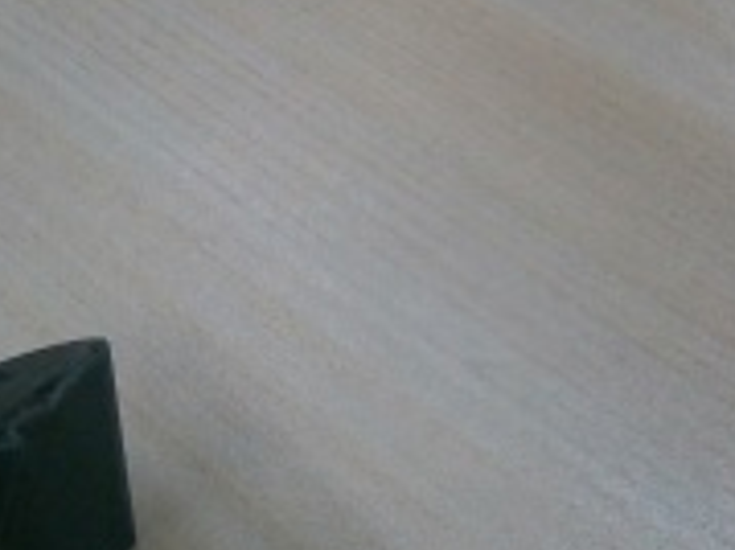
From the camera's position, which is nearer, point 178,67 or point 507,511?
point 507,511

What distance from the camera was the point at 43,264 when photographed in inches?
4.91

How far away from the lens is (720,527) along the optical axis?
9.7 cm

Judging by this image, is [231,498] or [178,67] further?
[178,67]

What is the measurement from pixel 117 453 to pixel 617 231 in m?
0.067

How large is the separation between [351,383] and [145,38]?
2.57 inches

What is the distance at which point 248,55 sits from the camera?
0.137m

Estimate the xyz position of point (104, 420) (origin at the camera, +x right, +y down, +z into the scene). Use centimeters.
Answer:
(-2.4, 1.3, 8.5)

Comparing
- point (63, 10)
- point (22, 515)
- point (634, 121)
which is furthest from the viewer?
point (63, 10)

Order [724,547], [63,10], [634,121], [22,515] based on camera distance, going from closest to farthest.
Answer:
[22,515], [724,547], [634,121], [63,10]

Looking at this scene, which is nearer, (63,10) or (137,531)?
(137,531)

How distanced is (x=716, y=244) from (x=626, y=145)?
19mm

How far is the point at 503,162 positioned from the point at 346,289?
2.8 cm

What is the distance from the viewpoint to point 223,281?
0.394ft

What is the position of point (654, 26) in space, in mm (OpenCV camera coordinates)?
(43, -37, 131)

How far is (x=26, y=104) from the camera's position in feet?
0.451

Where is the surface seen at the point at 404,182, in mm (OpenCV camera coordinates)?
(5, -13, 124)

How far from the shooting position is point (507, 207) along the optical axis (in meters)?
0.120

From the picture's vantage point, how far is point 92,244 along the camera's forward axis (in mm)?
125

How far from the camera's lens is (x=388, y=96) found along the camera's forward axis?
0.131 meters

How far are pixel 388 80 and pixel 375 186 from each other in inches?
0.72

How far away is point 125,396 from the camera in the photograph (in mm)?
115
